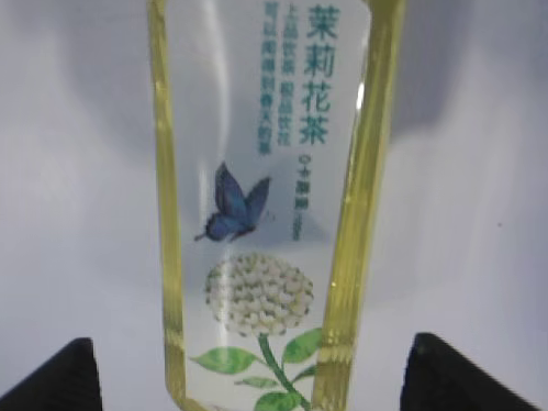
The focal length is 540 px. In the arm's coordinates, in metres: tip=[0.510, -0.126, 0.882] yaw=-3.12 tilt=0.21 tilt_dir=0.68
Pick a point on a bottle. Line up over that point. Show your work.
Bottle: at (261, 204)
Spot straight below the gripper: (260, 293)
Offset right in the image ≈ 0.000 m
Offset up in the image ≈ 0.024 m
Image right, in the arm's axes = (cos(yaw), sin(yaw)) = (cos(-3.12), sin(-3.12)) = (-1.000, -0.022)
Image up, in the arm's axes = (-sin(yaw), cos(yaw)) = (0.022, -1.000)
Move = offset right · image right + offset up · image up = 0.000 · (-1.000, -0.022) + 0.024 · (0.022, -1.000) = (0.001, -0.024) m
Goal = tip + move = (0.510, -0.126) + (0.001, -0.024) = (0.511, -0.150) m
Distance to move = √(0.001² + (-0.024)²) = 0.024 m
Lined up before the move (within 0.02 m)? 0.024 ≥ 0.02, so no
